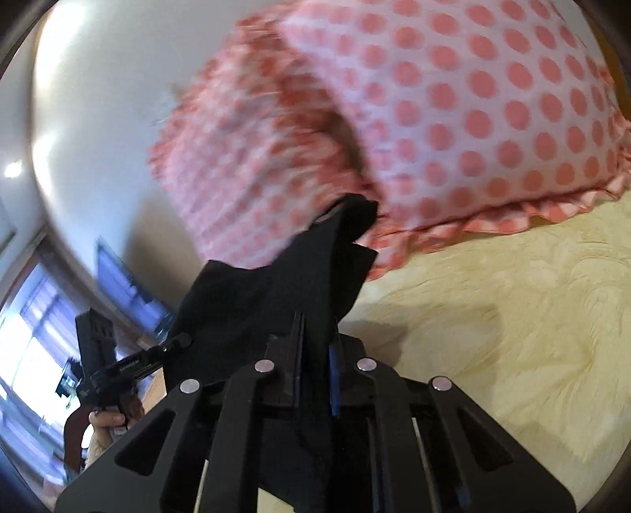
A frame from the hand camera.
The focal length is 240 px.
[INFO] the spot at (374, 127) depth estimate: 256 mm
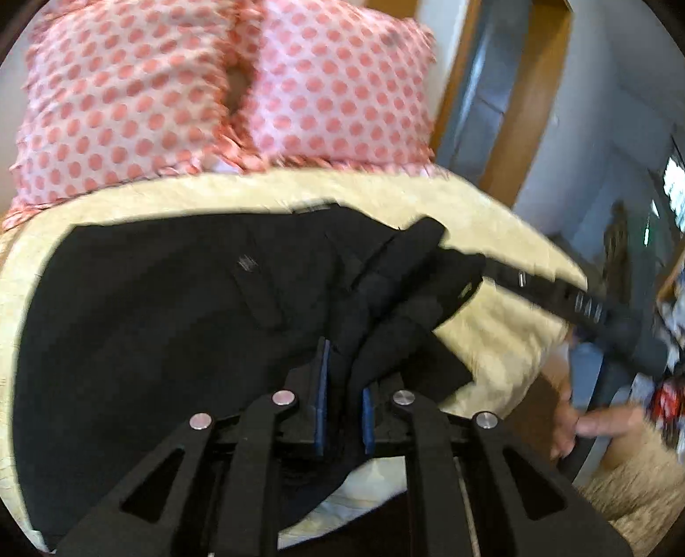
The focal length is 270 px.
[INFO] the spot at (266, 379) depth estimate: 141 mm
